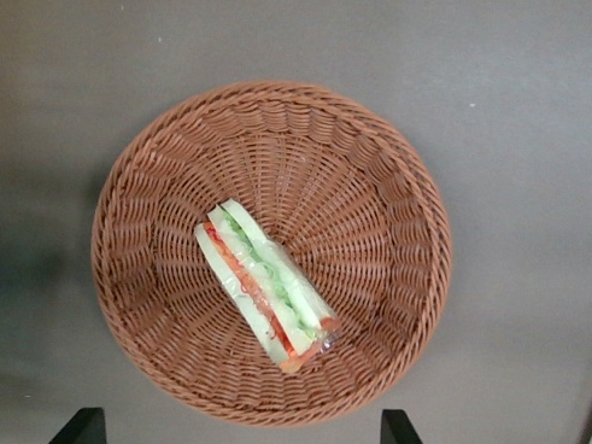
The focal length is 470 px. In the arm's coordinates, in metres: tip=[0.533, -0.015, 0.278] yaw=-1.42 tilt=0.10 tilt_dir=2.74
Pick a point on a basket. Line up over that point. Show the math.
Basket: pixel (376, 175)
Spot straight below the gripper: (277, 272)
Error right in the image ~ 0.080 m
Error up in the image ~ 0.067 m
Image right, in the arm's axes = (cos(yaw), sin(yaw)) = (cos(-1.42), sin(-1.42)) = (0.150, -0.989)
Image up, in the arm's axes = (-sin(yaw), cos(yaw)) = (0.989, 0.150)
Move = error right * image right + error up * image up = 0.080 * (0.150, -0.989) + 0.067 * (0.989, 0.150) = (0.078, -0.069) m
Target = tip + move = (0.533, -0.015) + (0.078, -0.069) = (0.611, -0.084) m
Distance to move = sqrt(0.078**2 + (-0.069)**2) = 0.104 m
Lined up before moving (within 0.02 m)? 0.104 >= 0.02, so no
